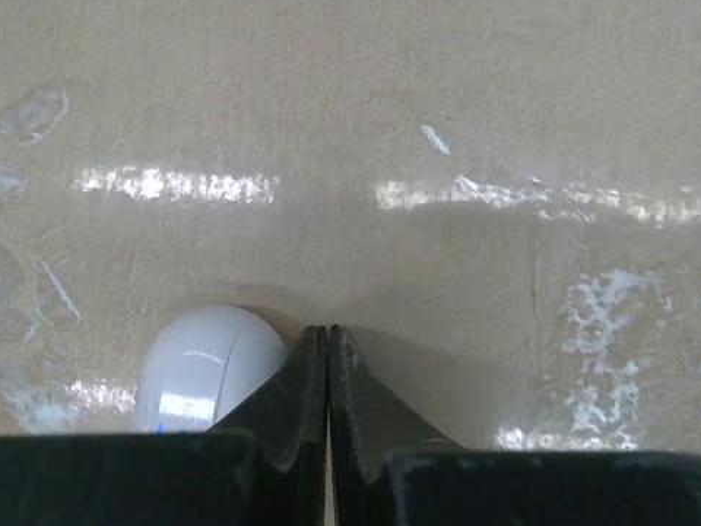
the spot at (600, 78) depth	14cm
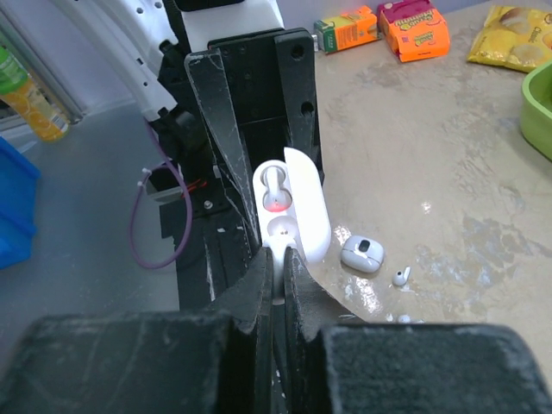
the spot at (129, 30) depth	34cm
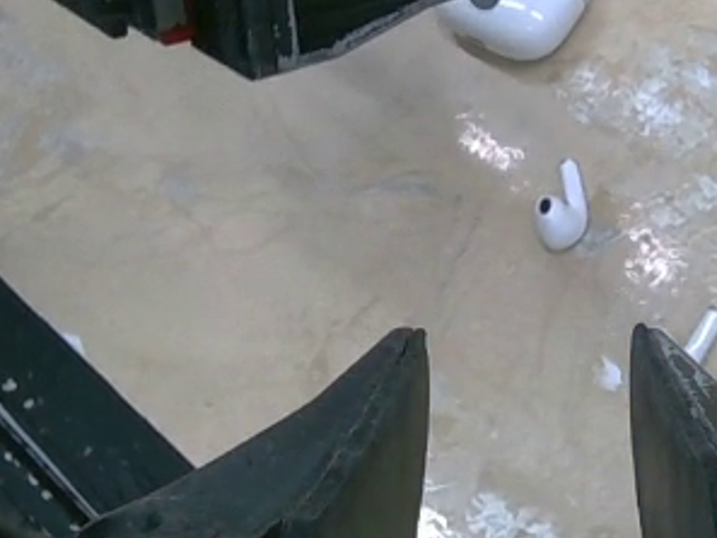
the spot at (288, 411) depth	33cm
